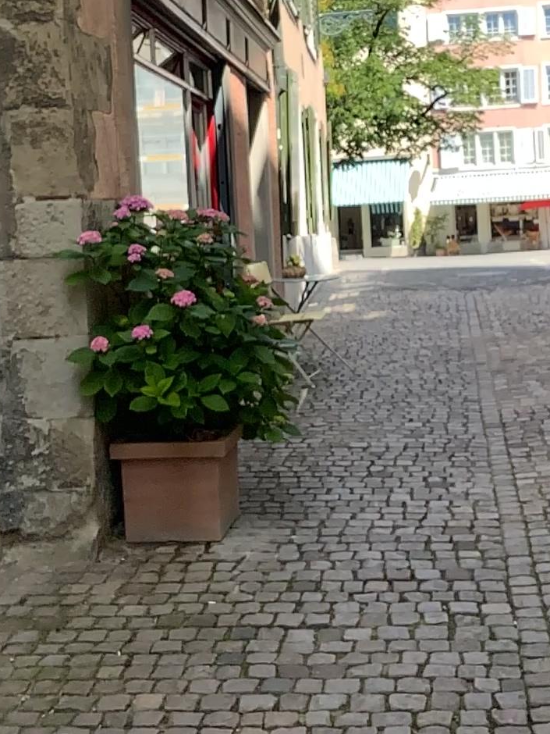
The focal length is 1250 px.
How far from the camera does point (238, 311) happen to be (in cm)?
496

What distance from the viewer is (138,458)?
4.83 metres

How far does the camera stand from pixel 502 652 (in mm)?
3698

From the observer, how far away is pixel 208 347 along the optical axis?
4.90m

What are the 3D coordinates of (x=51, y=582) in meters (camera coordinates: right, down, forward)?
(-0.77, 0.73, 4.50)

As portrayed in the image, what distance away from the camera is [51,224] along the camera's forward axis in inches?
189

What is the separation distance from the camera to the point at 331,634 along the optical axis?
3927mm

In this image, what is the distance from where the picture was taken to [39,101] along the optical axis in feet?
15.6

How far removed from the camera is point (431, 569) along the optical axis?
4.42 m

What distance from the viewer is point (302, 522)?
501cm
